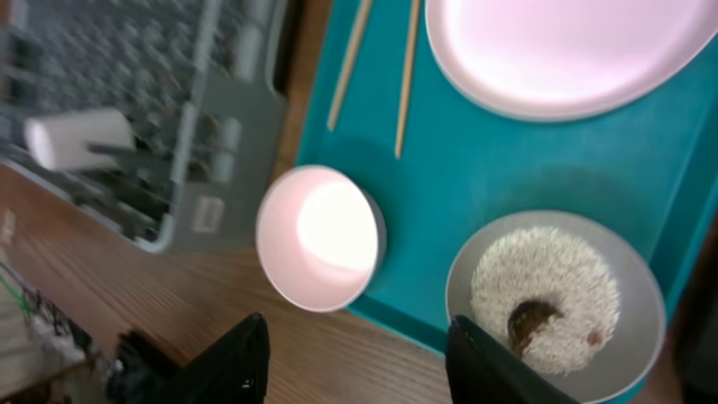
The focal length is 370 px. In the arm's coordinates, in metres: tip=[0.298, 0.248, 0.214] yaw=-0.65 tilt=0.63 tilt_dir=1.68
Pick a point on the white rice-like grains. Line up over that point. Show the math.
White rice-like grains: pixel (543, 297)
Going straight down, the gripper lands at: (476, 251)
Gap right in the picture ≈ 0.045 m
Gap up in the picture ≈ -0.030 m
Picture right, in the arm's axes = (cos(yaw), sin(yaw)) = (cos(-0.65), sin(-0.65)) = (0.796, -0.605)
Picture up, in the arm's axes = (-sin(yaw), cos(yaw)) = (0.605, 0.796)
Move = gap right × picture right + gap up × picture up = 0.045 × (0.796, -0.605) + (-0.030) × (0.605, 0.796) = (0.018, -0.051) m
New position = tip + move = (0.298, 0.248) + (0.018, -0.051) = (0.316, 0.197) m
Length of the move = √(0.018² + (-0.051)²) = 0.054 m
Already lined up (within 0.02 m)? 0.054 ≥ 0.02, so no
